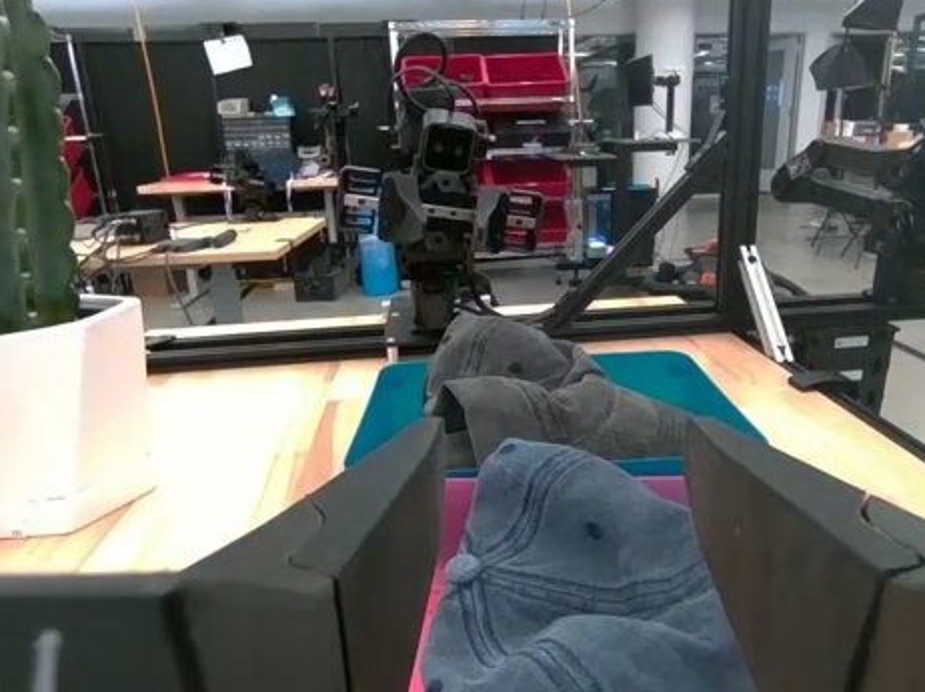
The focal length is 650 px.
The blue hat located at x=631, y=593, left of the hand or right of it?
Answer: Right.
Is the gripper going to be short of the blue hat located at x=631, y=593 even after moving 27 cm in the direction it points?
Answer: No.
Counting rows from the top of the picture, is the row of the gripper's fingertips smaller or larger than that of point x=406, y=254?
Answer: Larger.
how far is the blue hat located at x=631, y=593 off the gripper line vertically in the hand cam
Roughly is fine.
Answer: Down 14 cm.
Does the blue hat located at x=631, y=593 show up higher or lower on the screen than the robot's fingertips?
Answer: Lower.
